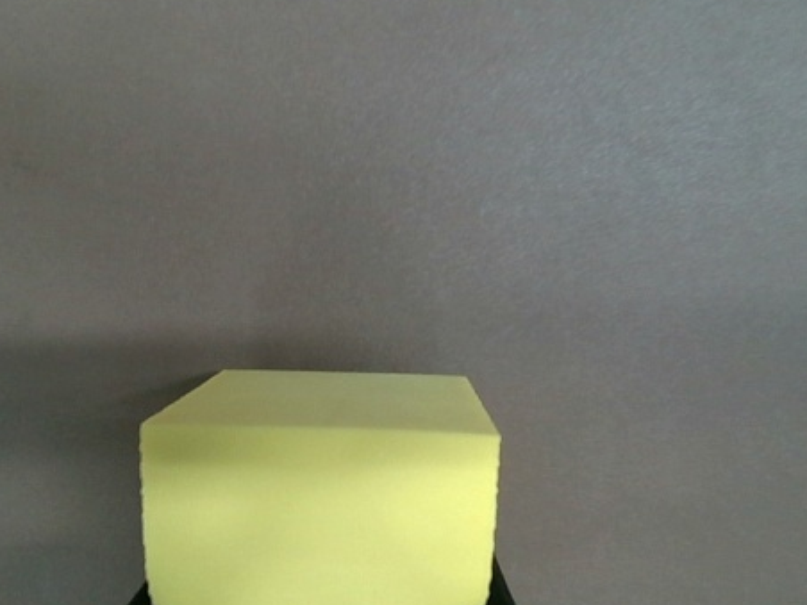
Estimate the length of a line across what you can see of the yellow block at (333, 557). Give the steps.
Actual size ≈ 5.9 cm
Edge pixels: (147, 557), (490, 557)
Size in pixels = 490 - 147 = 343 px
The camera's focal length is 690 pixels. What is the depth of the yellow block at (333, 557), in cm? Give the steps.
Distance from the camera = focal length · actual size / size in pixels = 690 · 5.9 / 343 = 11.9 cm
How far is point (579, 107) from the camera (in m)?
0.185
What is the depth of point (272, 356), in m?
0.190
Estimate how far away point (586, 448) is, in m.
0.193
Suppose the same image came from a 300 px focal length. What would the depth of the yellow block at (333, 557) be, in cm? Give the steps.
Distance from the camera = focal length · actual size / size in pixels = 300 · 5.9 / 343 = 5.2 cm
